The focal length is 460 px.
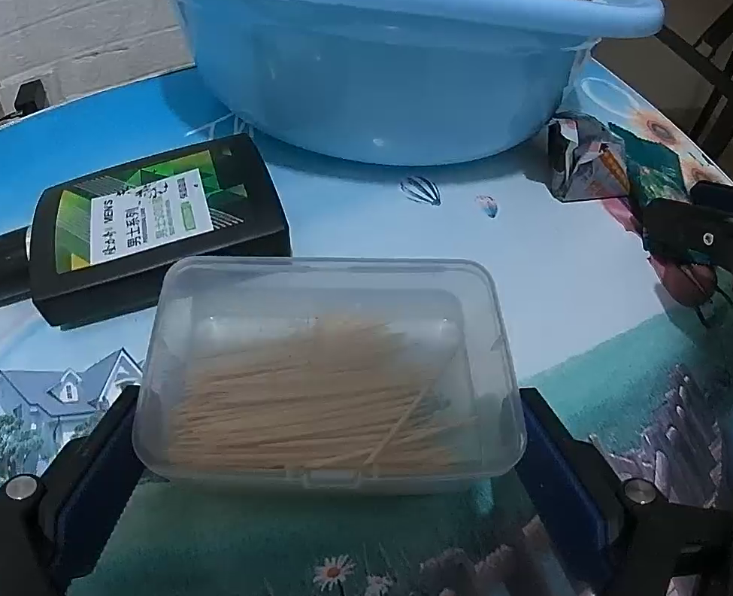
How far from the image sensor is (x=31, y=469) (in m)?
0.107

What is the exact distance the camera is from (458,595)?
0.104m

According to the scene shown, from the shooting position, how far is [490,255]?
6.77 inches

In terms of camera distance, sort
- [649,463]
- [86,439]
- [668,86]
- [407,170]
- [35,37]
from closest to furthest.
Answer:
[86,439] < [649,463] < [407,170] < [35,37] < [668,86]

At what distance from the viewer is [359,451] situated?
9.3 cm

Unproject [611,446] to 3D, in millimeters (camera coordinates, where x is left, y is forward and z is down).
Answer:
(-81, 131, 50)

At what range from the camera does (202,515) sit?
0.110 meters

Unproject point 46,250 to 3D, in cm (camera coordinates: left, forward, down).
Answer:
(10.3, 12.3, -1.4)

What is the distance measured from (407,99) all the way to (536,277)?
0.266 feet

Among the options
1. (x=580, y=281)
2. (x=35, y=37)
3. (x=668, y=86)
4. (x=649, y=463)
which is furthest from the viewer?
(x=668, y=86)

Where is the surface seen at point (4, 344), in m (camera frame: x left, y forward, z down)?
(0.129, 0.128, 0.020)

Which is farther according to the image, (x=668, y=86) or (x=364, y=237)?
(x=668, y=86)

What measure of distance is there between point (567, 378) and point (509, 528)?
0.179 ft

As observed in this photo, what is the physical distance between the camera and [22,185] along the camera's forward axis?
17.2 centimetres

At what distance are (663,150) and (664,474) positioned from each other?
0.182m

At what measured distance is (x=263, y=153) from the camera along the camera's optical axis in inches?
7.57

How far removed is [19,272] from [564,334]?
0.191 meters

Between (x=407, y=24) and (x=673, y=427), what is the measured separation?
0.525 ft

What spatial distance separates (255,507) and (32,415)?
7.8 cm

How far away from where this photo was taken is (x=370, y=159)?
0.179 meters

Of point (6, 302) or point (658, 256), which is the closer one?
point (6, 302)

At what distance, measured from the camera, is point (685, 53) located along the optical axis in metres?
0.518

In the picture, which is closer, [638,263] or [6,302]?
[6,302]
